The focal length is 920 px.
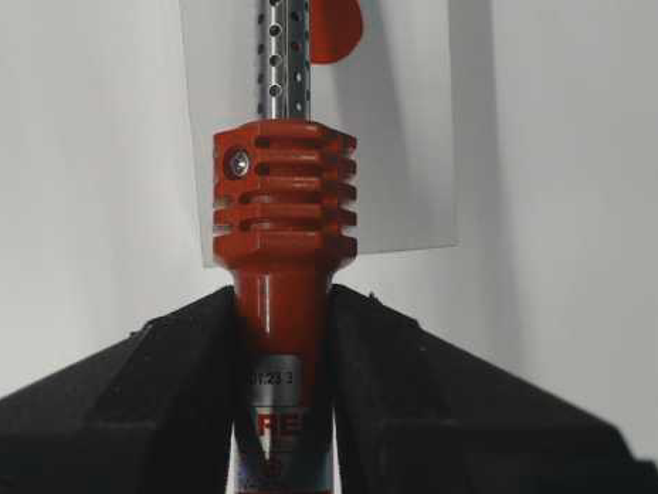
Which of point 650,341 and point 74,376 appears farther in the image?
point 650,341

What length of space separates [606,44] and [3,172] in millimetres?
138

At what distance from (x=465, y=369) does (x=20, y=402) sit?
47mm

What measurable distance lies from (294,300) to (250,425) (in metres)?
0.021

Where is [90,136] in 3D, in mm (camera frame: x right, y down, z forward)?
(-53, -24, 203)

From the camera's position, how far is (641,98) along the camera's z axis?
0.214 m

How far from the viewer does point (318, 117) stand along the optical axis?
0.630 ft

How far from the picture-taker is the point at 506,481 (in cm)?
7.4

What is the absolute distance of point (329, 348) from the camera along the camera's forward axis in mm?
148

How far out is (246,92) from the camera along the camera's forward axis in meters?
0.194

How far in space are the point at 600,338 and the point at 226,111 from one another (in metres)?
0.102

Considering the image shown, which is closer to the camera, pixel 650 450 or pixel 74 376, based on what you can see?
pixel 74 376

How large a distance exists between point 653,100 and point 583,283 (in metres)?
0.044

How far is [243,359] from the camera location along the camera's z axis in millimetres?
147

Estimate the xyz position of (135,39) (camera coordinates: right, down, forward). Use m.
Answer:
(-0.042, -0.045, 0.202)

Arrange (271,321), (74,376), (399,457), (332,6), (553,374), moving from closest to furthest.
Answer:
(399,457) < (74,376) < (271,321) < (332,6) < (553,374)

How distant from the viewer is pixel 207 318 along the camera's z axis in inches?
5.03

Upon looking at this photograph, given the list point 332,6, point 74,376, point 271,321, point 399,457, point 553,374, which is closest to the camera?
point 399,457

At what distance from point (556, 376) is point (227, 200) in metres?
0.103

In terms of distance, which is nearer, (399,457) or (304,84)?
(399,457)

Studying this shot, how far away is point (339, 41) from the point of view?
0.187 m

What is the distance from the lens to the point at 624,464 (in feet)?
0.250

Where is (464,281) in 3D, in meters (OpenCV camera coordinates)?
(0.031, 0.008, 0.214)
